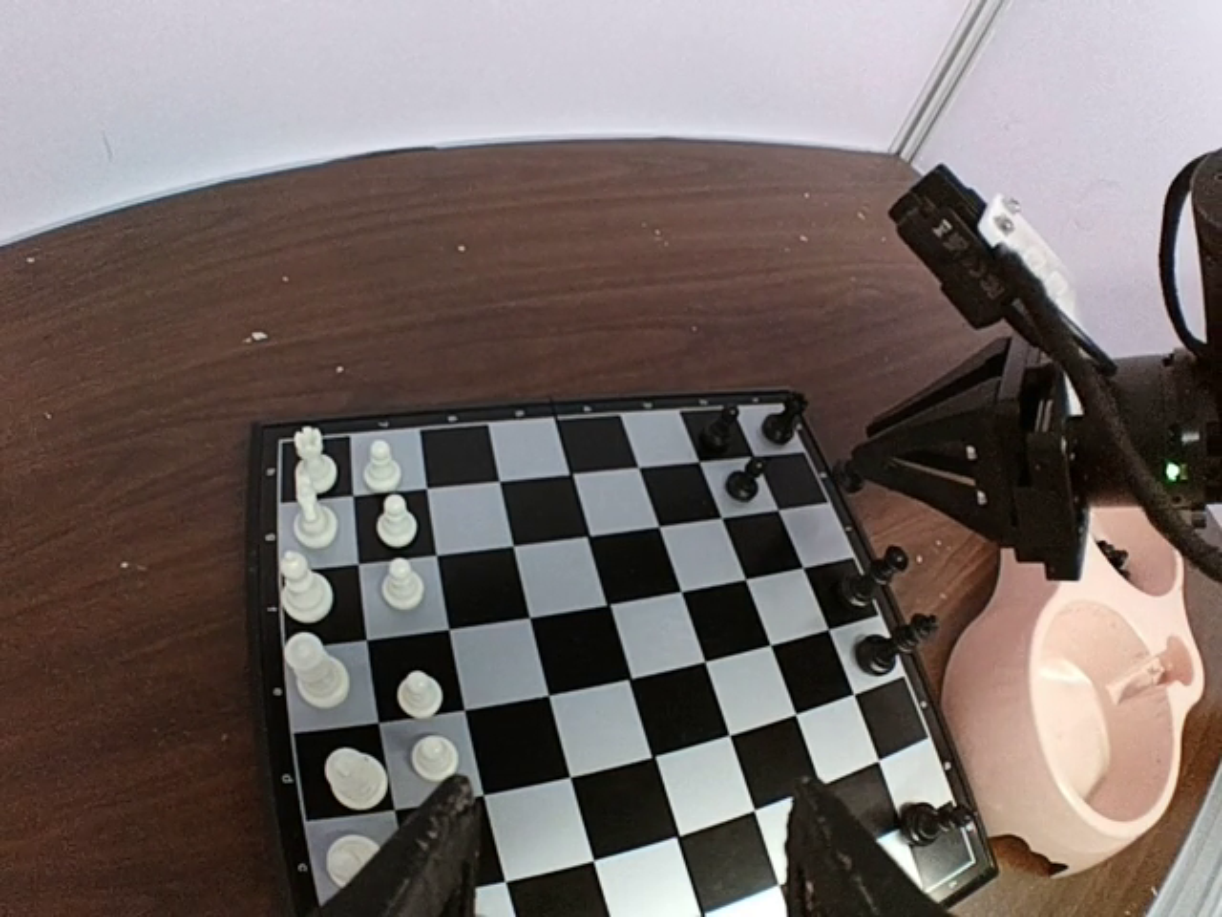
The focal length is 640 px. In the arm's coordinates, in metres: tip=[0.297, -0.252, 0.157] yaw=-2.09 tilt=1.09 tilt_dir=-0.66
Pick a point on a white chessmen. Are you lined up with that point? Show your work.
White chessmen: at (319, 673)
Spot straight below the gripper: (540, 851)
Error right in the image ≈ -0.082 m
Error up in the image ≈ 0.049 m
Image right, in the arm's axes = (cos(yaw), sin(yaw)) = (cos(-2.09), sin(-2.09)) = (-0.496, -0.868)
Image up, in the arm's axes = (-sin(yaw), cos(yaw)) = (0.868, -0.496)
Move = error right × image right + error up × image up = -0.082 × (-0.496, -0.868) + 0.049 × (0.868, -0.496) = (0.083, 0.047) m
Goal = tip + move = (0.297, -0.252) + (0.083, 0.047) = (0.380, -0.205) m
Distance to move = √(0.083² + 0.047²) = 0.095 m
Lined up (within 0.02 m)? 0.095 ≥ 0.02, so no
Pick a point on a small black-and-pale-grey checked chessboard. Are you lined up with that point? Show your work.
Small black-and-pale-grey checked chessboard: at (634, 635)
Spot straight below the gripper: (540, 851)
Error right in the image ≈ 0.031 m
Error up in the image ≈ 0.086 m
Image right, in the arm's axes = (cos(yaw), sin(yaw)) = (cos(-2.09), sin(-2.09)) = (-0.496, -0.868)
Image up, in the arm's axes = (-sin(yaw), cos(yaw)) = (0.868, -0.496)
Move = error right × image right + error up × image up = 0.031 × (-0.496, -0.868) + 0.086 × (0.868, -0.496) = (0.059, -0.070) m
Goal = tip + move = (0.297, -0.252) + (0.059, -0.070) = (0.356, -0.322) m
Distance to move = √(0.059² + (-0.070)²) = 0.092 m
Lined up (within 0.02 m)? 0.092 ≥ 0.02, so no
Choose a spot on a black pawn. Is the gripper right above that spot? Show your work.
Black pawn: at (778, 425)
Spot straight below the gripper: (540, 851)
Error right in the image ≈ 0.105 m
Error up in the image ≈ 0.204 m
Image right, in the arm's axes = (cos(yaw), sin(yaw)) = (cos(-2.09), sin(-2.09)) = (-0.496, -0.868)
Image up, in the arm's axes = (-sin(yaw), cos(yaw)) = (0.868, -0.496)
Move = error right × image right + error up × image up = 0.105 × (-0.496, -0.868) + 0.204 × (0.868, -0.496) = (0.125, -0.192) m
Goal = tip + move = (0.297, -0.252) + (0.125, -0.192) = (0.422, -0.444) m
Distance to move = √(0.125² + (-0.192)²) = 0.229 m
Lined up (within 0.02 m)? 0.229 ≥ 0.02, so no
